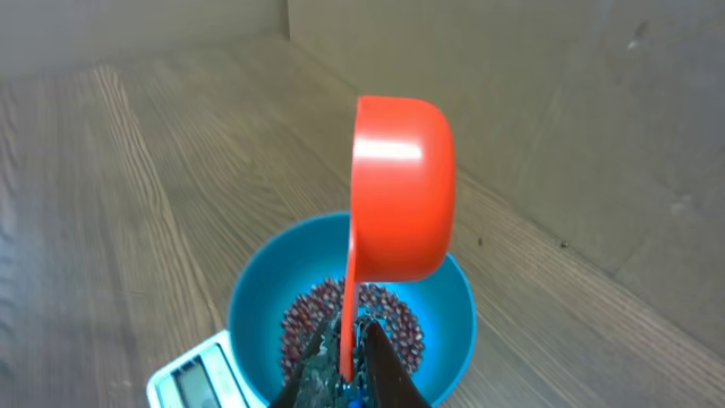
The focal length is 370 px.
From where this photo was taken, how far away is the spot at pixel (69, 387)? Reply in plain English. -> The spot at pixel (69, 387) appears at a camera distance of 12.0 in.
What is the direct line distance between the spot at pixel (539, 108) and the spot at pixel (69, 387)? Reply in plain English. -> Straight-line distance, the spot at pixel (539, 108) to the spot at pixel (69, 387): 20.3 in.
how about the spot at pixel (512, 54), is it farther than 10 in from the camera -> Yep
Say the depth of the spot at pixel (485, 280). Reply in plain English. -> The camera's distance to the spot at pixel (485, 280) comes out to 15.5 in.
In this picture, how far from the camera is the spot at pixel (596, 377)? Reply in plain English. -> The distance from the camera to the spot at pixel (596, 377) is 12.6 in.
